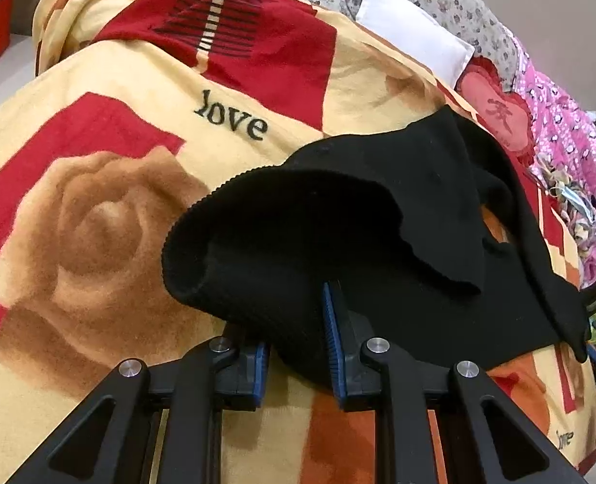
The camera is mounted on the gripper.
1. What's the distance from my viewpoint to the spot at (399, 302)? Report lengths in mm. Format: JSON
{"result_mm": 151}
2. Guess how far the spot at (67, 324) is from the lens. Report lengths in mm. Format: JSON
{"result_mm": 84}
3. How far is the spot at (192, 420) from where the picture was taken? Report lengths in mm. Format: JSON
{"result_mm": 53}
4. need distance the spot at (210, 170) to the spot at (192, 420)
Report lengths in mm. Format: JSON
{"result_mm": 134}
